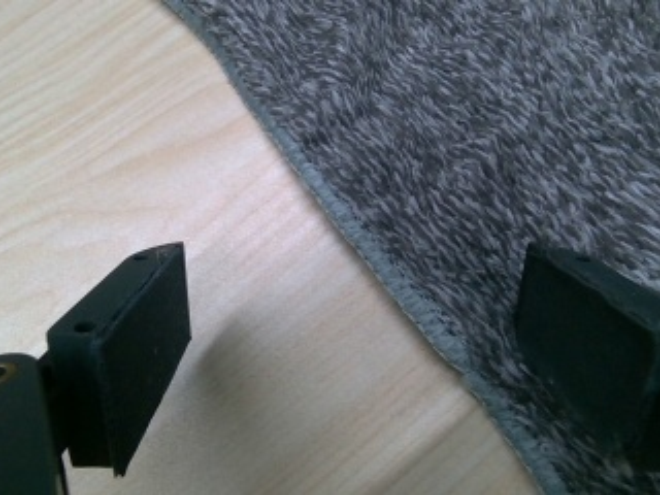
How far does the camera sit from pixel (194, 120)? Roughly 0.138 m from the viewpoint.
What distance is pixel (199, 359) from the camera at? Approximately 0.109 m.
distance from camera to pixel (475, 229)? Close to 0.117 m.
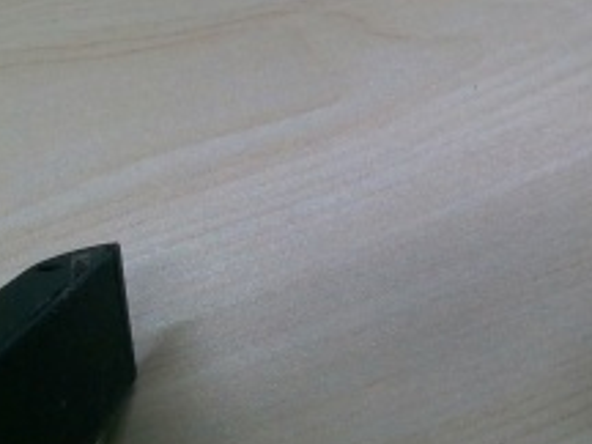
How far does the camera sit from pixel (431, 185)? Roughly 0.113 m from the viewpoint.
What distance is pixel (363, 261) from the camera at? Approximately 0.107 m.
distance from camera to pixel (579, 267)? Close to 0.102 m.
